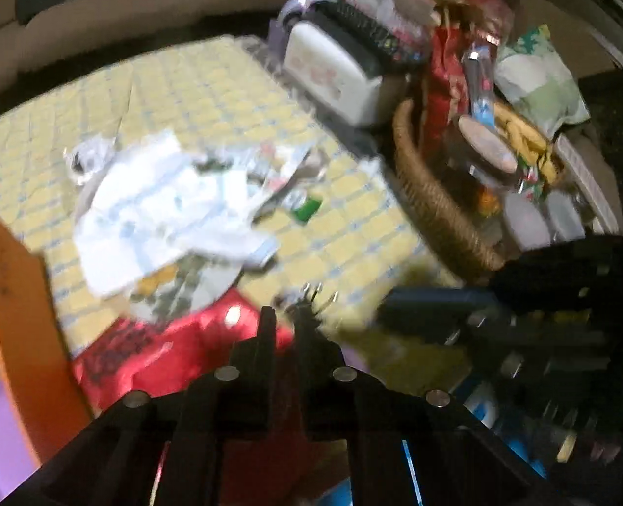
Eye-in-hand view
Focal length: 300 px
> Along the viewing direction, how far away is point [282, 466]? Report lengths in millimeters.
187 mm
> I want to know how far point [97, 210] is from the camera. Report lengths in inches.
9.2 in
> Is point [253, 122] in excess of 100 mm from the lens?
Yes
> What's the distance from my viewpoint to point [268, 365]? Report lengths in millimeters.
89 mm
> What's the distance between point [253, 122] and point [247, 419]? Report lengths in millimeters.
358 mm
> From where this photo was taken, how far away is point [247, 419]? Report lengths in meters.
0.071 m
